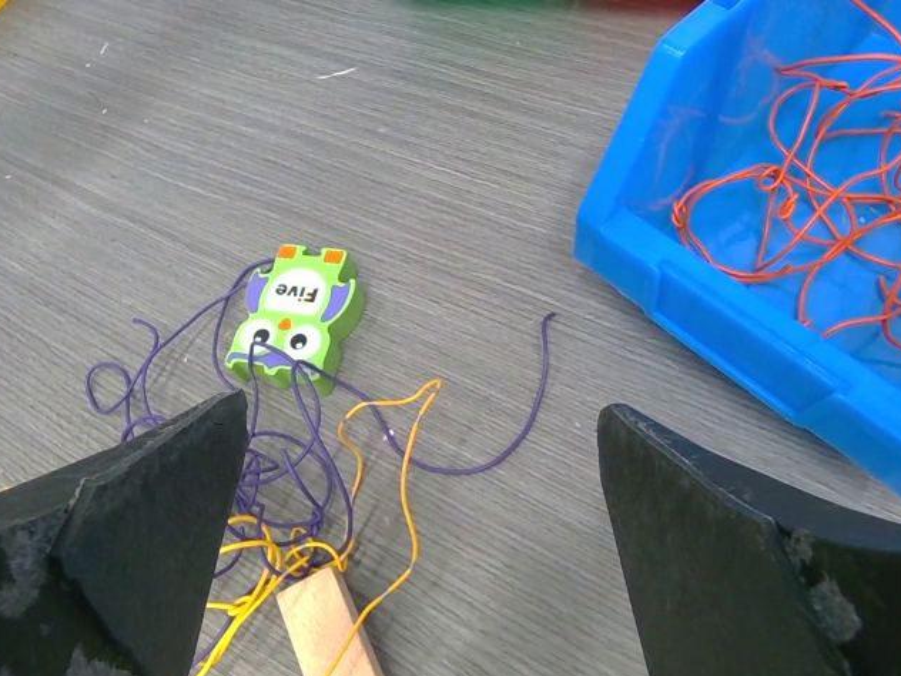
Relative to the green owl block at (304, 295), is steering to the right a move away from or toward it?
Answer:
Away from.
With x increasing rightward, is the step dx from the image centre to the green owl block at (304, 295) positive?
Answer:
No.
With pixel x increasing to the right, is the image centre's x minus the wooden block at (315, 605)'s x-coordinate positive or negative?
Answer:
Positive.
